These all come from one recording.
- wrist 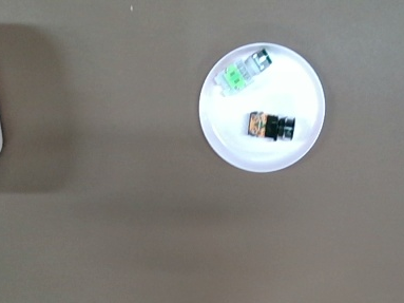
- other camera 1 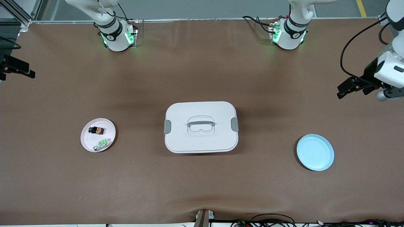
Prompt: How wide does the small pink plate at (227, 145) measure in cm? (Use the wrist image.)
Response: That'd be about 18.6 centimetres.

